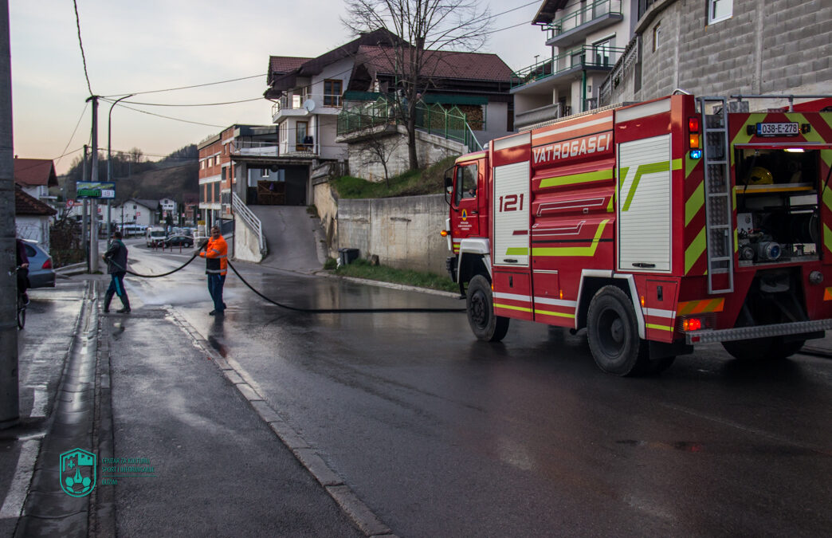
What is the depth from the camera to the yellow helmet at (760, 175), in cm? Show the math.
Opposite edges: (747, 181), (773, 181)
Actual size across the line of sight ≈ 29.5 cm
Apparent size = 773 - 747 = 26 px
Focal length ≈ 710 px
Distance from the camera = focal length × actual size / apparent size = 710 × 29.5 / 26 = 805.6 cm
